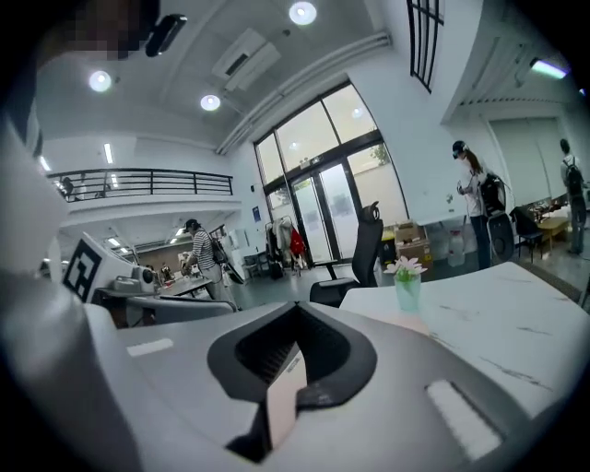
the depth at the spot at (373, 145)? 7.7 ft
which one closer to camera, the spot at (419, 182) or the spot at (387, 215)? The spot at (419, 182)
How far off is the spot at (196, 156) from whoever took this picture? 11.3 ft
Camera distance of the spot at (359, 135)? 7.9 ft
